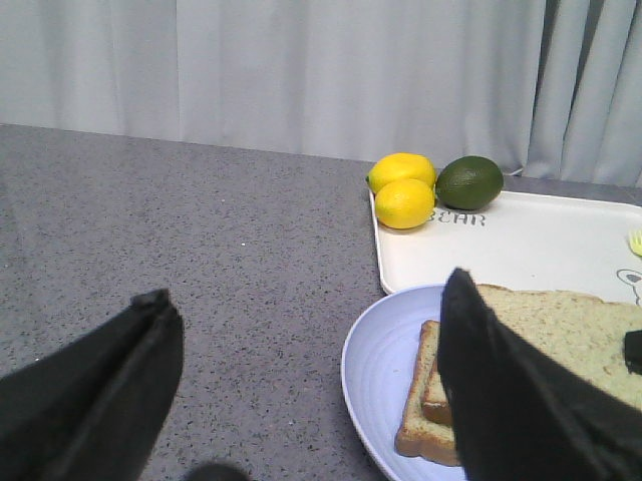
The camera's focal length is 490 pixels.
What's the camera depth reading for the spot at (55, 126) in cm? Leave out the unit. 75.0
Guess how far the spot at (429, 353) is from the lens. Answer in cm. Leave out the unit. 35.8
Say the depth of the spot at (571, 357). Answer in cm. Leave out the unit. 30.5
The spot at (191, 218) vs the spot at (79, 433): how much deeper into the scene is the first in cm? Leave out the unit. 48.0
The spot at (258, 21) is how far from the camera in cm? Leave out the unit. 66.7
